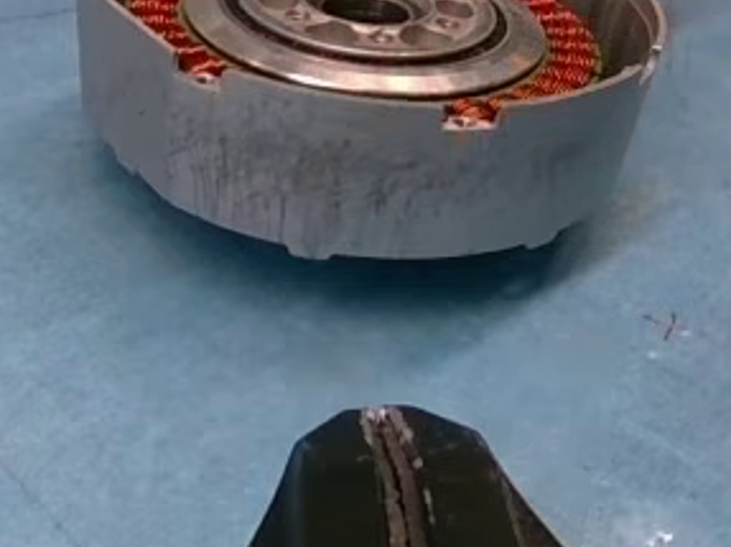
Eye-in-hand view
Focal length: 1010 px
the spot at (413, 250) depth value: 0.146 meters.
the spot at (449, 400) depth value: 0.135 meters.
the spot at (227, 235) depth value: 0.161 meters.
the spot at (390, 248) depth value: 0.145 meters.
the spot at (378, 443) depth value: 0.088 meters.
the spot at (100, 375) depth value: 0.131 meters.
